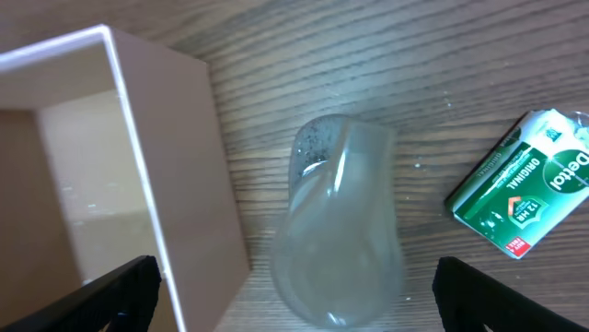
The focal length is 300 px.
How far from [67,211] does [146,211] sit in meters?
0.09

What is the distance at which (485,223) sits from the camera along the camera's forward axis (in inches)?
7.82

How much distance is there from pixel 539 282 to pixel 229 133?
266mm

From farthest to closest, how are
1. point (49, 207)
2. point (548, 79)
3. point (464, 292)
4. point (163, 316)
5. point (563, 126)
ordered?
point (49, 207), point (163, 316), point (548, 79), point (563, 126), point (464, 292)

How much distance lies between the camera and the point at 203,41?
24.7cm

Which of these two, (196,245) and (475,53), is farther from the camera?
(475,53)

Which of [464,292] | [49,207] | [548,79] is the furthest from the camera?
[49,207]

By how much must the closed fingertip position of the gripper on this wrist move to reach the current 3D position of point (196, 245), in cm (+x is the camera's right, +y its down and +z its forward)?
(-6.0, 1.6, 9.3)

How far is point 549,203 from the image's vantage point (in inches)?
7.35

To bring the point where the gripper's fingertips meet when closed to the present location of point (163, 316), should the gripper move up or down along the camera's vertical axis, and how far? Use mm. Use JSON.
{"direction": "down", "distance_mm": 84}

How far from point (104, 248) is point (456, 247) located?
1.051 ft

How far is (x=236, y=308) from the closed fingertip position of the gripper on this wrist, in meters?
0.21

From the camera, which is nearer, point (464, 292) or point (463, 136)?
point (464, 292)

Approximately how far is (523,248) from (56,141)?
40.0 cm

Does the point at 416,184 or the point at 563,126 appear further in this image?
the point at 416,184

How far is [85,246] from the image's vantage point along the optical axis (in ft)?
0.98

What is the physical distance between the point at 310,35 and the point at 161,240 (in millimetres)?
178

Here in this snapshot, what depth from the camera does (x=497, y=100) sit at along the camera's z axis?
0.21 metres

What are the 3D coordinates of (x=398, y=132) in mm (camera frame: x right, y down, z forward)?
(81, -25, 227)

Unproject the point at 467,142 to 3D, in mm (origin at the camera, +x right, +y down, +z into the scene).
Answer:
(129, -16, 218)

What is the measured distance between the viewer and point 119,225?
0.29 m

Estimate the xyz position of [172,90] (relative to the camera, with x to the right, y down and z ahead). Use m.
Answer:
(-0.077, -0.048, 0.192)

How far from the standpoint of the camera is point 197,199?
0.651ft

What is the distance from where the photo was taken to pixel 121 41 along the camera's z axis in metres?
0.15

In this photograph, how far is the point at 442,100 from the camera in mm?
218

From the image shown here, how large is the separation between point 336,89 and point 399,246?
0.437 ft

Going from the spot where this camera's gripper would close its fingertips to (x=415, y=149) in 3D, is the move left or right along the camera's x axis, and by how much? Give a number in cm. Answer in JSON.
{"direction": "right", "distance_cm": 9.4}
